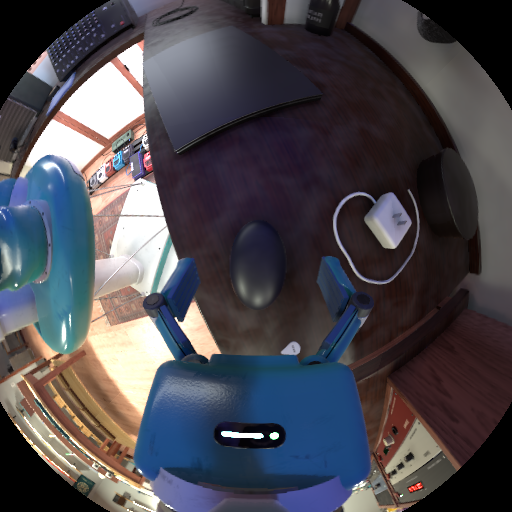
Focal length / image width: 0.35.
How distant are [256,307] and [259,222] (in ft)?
0.295

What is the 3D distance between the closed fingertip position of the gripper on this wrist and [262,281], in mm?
42

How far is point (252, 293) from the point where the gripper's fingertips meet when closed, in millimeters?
50

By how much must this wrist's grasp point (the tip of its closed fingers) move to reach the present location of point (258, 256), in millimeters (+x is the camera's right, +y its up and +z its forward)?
(1, 10, 36)

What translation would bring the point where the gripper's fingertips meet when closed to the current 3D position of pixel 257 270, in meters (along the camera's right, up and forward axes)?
(0.000, -0.004, 0.037)

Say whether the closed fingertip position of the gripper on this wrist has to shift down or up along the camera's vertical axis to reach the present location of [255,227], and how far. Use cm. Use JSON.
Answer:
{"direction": "up", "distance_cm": 3.9}

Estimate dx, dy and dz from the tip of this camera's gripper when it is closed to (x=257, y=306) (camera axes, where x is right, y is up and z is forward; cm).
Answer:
(0.0, -4.3, 4.8)

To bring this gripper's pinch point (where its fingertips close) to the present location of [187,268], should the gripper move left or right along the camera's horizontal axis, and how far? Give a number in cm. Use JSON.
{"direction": "left", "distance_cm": 5.0}

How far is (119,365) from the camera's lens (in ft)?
3.469

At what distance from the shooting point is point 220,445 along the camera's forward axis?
2.6 cm

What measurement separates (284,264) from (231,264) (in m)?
0.055

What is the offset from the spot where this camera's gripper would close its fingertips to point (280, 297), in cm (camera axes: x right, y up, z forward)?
(2.8, -4.0, 7.4)

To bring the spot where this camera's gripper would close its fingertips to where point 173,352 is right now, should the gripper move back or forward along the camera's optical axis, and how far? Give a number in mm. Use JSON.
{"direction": "back", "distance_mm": 64}

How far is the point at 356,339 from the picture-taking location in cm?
21.3

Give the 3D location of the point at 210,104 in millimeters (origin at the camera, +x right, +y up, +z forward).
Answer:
(-61, 205, 173)

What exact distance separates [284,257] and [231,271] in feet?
0.186

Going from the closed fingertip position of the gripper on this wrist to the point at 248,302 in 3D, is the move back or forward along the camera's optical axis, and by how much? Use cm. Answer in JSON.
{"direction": "forward", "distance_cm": 4.7}

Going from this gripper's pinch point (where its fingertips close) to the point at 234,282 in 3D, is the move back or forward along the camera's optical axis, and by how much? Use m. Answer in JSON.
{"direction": "forward", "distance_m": 0.047}

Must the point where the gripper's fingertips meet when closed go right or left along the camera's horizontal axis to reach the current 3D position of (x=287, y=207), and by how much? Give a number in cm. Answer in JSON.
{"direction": "right", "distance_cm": 3.5}

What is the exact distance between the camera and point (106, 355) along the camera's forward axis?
1056 millimetres
